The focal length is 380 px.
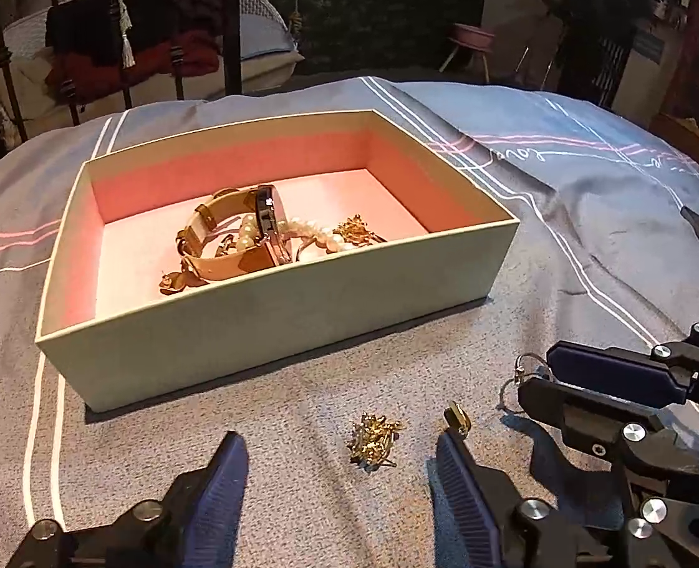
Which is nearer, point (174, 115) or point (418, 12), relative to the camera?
point (174, 115)

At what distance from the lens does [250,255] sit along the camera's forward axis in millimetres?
169

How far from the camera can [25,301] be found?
16.2 centimetres

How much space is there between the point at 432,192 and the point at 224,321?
0.145 meters

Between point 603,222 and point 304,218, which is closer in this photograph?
point 304,218

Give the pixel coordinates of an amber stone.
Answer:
(457,419)

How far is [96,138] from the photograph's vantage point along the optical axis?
0.290 m

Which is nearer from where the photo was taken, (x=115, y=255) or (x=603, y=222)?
(x=115, y=255)

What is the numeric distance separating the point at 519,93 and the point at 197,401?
0.625 metres

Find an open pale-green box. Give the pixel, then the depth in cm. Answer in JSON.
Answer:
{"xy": [282, 316], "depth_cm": 13.5}

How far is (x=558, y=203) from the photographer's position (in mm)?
256

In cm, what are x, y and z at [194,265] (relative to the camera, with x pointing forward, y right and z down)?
(17.6, -7.5, -1.1)

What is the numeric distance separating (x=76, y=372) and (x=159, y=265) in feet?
0.311

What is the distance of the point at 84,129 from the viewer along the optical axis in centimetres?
31.5

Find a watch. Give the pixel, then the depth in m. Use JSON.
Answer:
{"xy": [245, 235], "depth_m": 0.191}

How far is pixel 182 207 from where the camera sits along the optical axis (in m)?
0.231

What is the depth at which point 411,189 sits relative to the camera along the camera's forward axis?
0.237 metres

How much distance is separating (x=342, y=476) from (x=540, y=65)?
3.107 metres

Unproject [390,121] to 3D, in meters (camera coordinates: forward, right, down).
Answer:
(0.235, 0.026, -0.107)

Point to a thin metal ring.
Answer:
(525, 366)

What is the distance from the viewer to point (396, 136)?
23.3 centimetres
